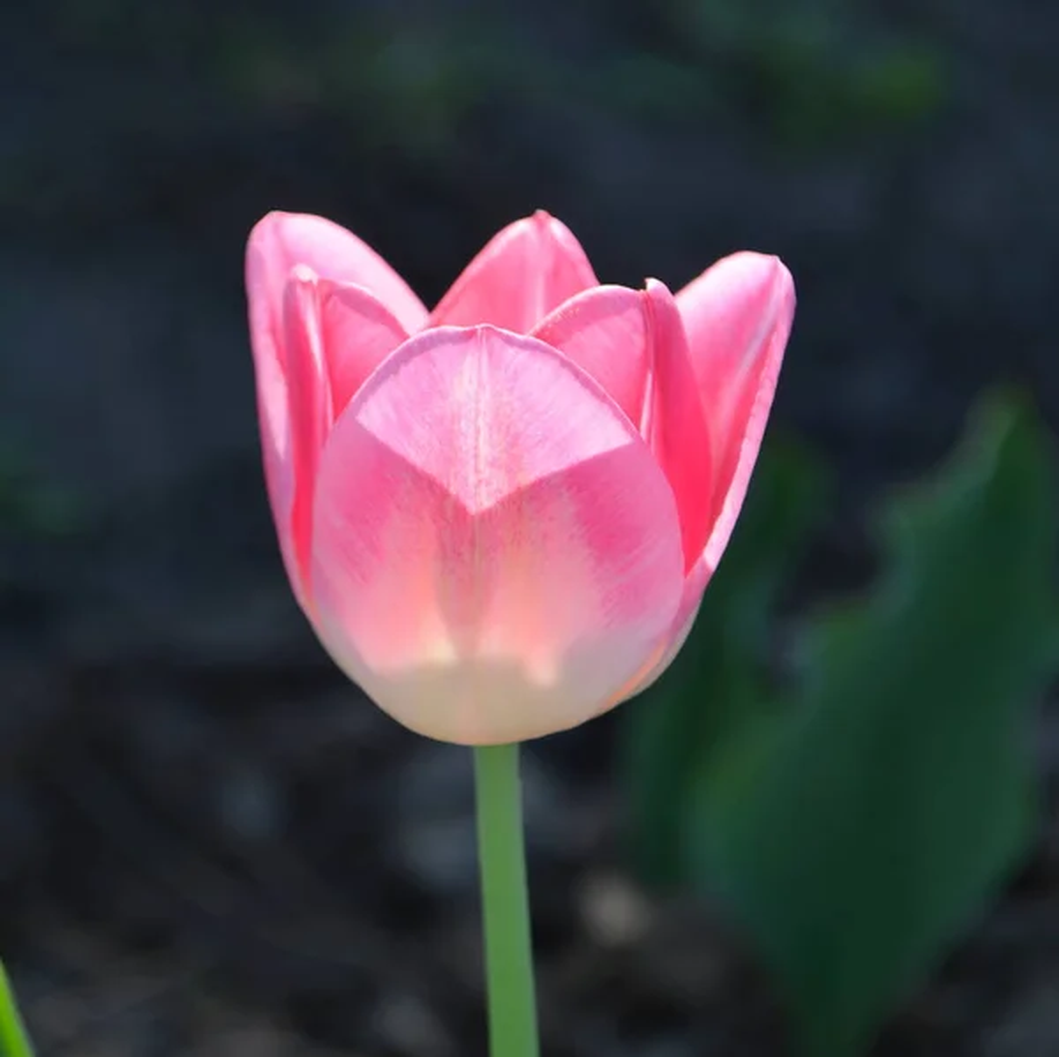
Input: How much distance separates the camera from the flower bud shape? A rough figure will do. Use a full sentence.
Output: The camera sees the flower bud shape at a depth of 12 in.
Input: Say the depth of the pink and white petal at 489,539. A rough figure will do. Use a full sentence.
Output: The camera is separated from the pink and white petal at 489,539 by 13 in.
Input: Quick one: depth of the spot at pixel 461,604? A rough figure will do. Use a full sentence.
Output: The image puts the spot at pixel 461,604 at a depth of 13 in.
